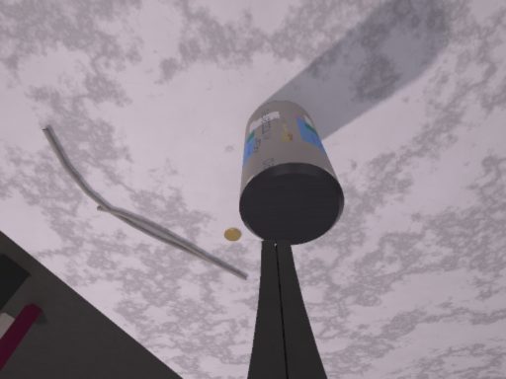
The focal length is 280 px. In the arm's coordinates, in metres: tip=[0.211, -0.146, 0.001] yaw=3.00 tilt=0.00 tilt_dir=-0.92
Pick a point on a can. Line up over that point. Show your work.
Can: pixel (287, 177)
Where the gripper would land: (271, 192)
Error right in the image ≈ 0.008 m
Error up in the image ≈ 0.011 m
Image right, in the arm's axes = (cos(yaw), sin(yaw)) = (cos(3.00), sin(3.00)) = (-0.990, 0.141)
Image up, in the arm's axes = (-sin(yaw), cos(yaw)) = (-0.141, -0.990)
Move = error right · image right + error up · image up = 0.008 · (-0.990, 0.141) + 0.011 · (-0.141, -0.990) = (-0.009, -0.010) m
New position = tip + move = (0.211, -0.146) + (-0.009, -0.010) = (0.202, -0.156) m
Distance to move = √((-0.009)² + (-0.010)²) = 0.013 m
Lined up before moving (within 0.02 m)? 0.013 < 0.02, so yes
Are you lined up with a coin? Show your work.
Coin: pixel (232, 234)
Where the gripper would land: (271, 192)
Error right in the image ≈ -0.037 m
Error up in the image ≈ -0.152 m
Image right, in the arm's axes = (cos(yaw), sin(yaw)) = (cos(3.00), sin(3.00)) = (-0.990, 0.141)
Image up, in the arm's axes = (-sin(yaw), cos(yaw)) = (-0.141, -0.990)
Move = error right · image right + error up · image up = -0.037 · (-0.990, 0.141) + (-0.152) · (-0.141, -0.990) = (0.058, 0.145) m
New position = tip + move = (0.211, -0.146) + (0.058, 0.145) = (0.269, -0.001) m
Distance to move = √(0.058² + 0.145²) = 0.156 m
Lined up (within 0.02 m)? 0.156 ≥ 0.02, so no
